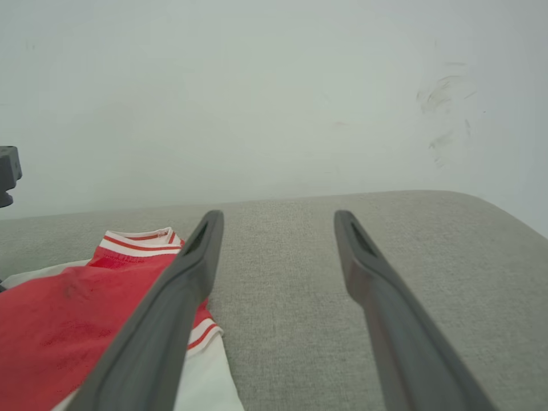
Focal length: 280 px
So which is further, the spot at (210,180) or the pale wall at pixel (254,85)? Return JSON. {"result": "spot at (210,180)"}
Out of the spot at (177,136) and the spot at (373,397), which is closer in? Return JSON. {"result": "spot at (373,397)"}
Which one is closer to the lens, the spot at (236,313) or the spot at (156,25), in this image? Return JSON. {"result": "spot at (236,313)"}
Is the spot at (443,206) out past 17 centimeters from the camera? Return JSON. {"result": true}
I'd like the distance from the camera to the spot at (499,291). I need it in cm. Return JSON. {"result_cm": 23.7}
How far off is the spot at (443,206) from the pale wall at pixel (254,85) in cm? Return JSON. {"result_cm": 37.6}
